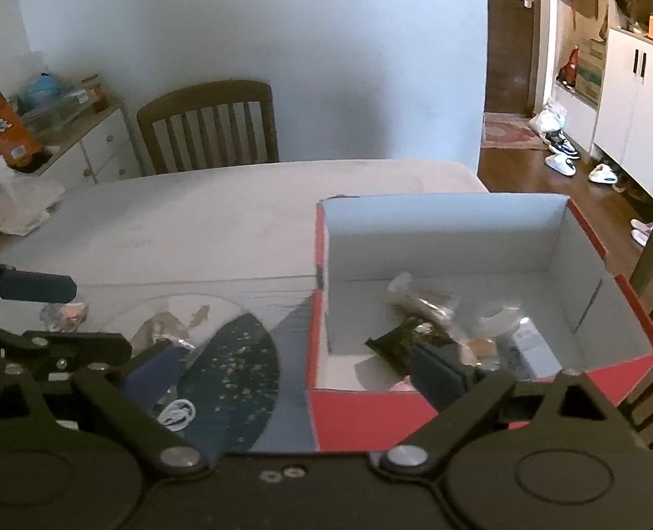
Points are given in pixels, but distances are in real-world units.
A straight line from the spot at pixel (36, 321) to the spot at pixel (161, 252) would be 20.5 cm long.
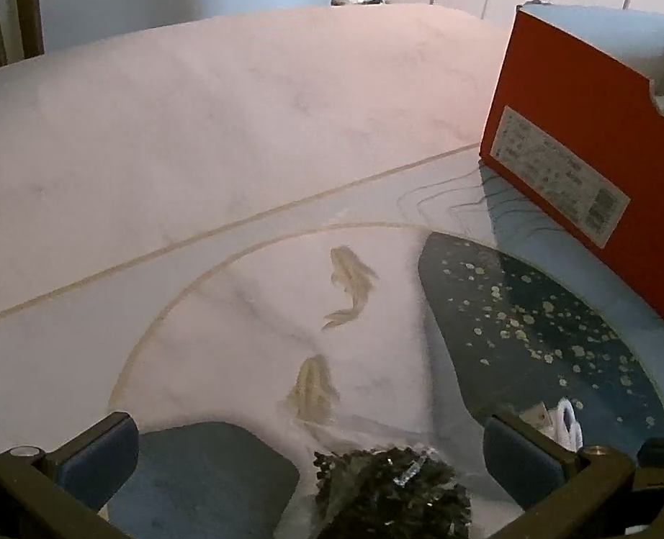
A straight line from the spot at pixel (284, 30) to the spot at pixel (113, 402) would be 38.6 cm long.
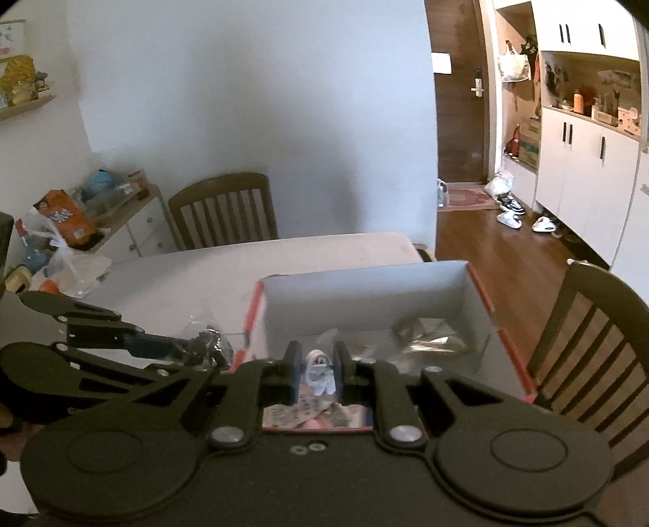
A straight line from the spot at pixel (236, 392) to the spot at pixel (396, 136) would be 119.5 cm long.
